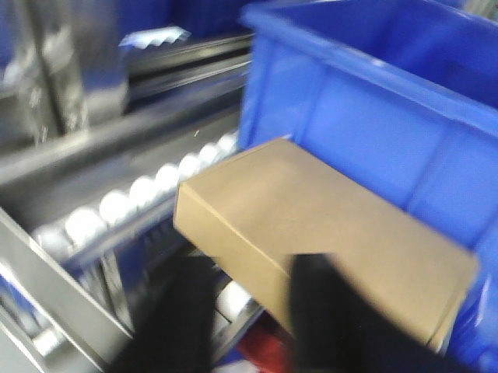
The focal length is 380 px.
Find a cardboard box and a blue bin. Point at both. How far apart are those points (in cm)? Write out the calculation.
Cardboard box: pixel (270, 203), depth ≈ 34.0 cm
Blue bin: pixel (383, 85), depth ≈ 33.5 cm
Offset across the image ≈ 14.2 cm
Depth offset = 34.0 − 33.5 = 0.5 cm
Straight-line distance = √(offset across the image² + depth offset²) = √(14.2² + 0.5²) = 14.2 cm
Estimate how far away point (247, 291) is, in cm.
31.5
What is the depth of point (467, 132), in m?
0.32
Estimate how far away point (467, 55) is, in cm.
65.0
